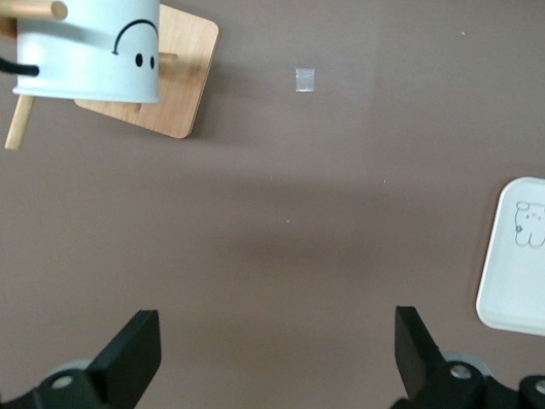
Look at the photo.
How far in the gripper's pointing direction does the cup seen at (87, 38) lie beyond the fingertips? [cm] 9.7 centimeters
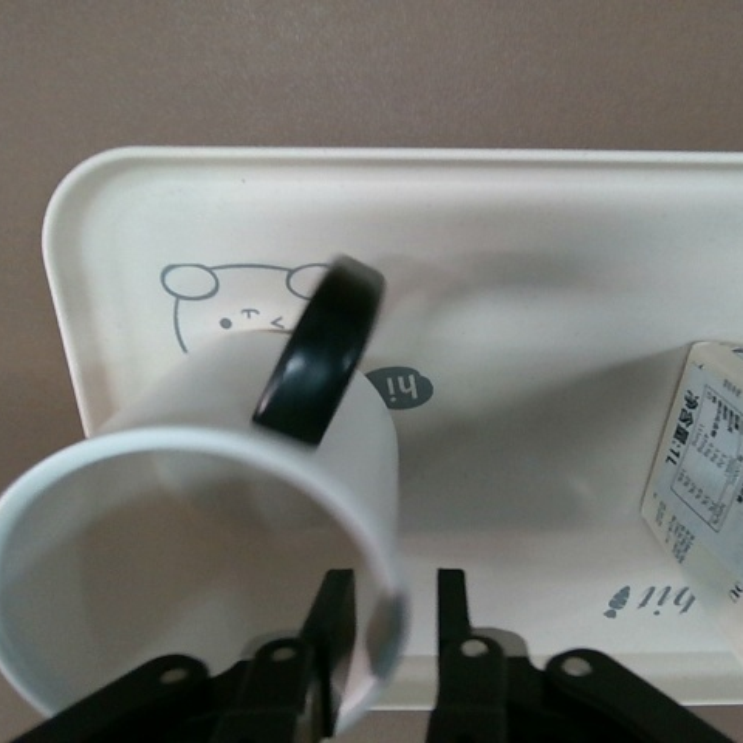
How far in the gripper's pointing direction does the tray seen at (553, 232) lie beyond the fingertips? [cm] 3.7 centimeters
